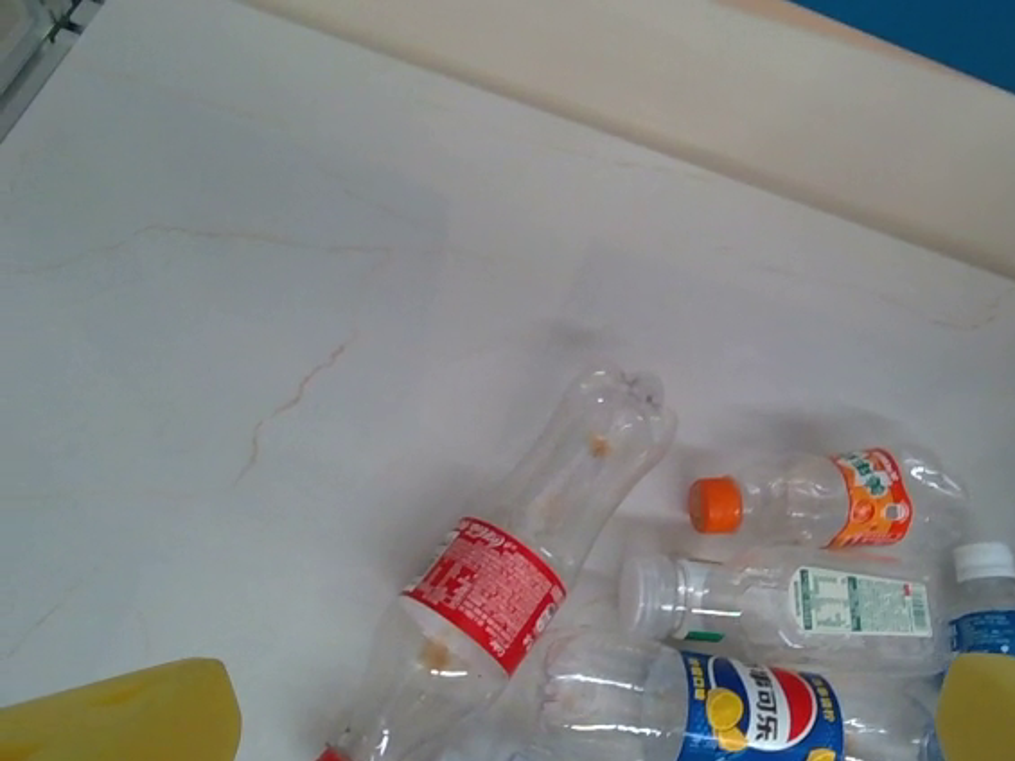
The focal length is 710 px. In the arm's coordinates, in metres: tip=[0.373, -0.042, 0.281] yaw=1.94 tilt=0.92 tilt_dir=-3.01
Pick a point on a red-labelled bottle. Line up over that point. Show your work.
Red-labelled bottle: at (487, 582)
Where the gripper would land: (428, 739)
Error right in the image: about 0.018 m
Error up in the image: about 0.061 m
Image right, in the arm's axes = (cos(yaw), sin(yaw)) = (cos(1.94), sin(1.94)) = (-0.361, 0.933)
Image up, in the arm's axes = (-sin(yaw), cos(yaw)) = (-0.933, -0.361)
Move = error right * image right + error up * image up = 0.018 * (-0.361, 0.933) + 0.061 * (-0.933, -0.361) = (-0.063, -0.005) m
Goal = tip + move = (0.373, -0.042) + (-0.063, -0.005) = (0.310, -0.047) m
Distance to move = sqrt((-0.063)^2 + (-0.005)^2) = 0.063 m
Lined up already (within 0.02 m)? 0.063 >= 0.02, so no
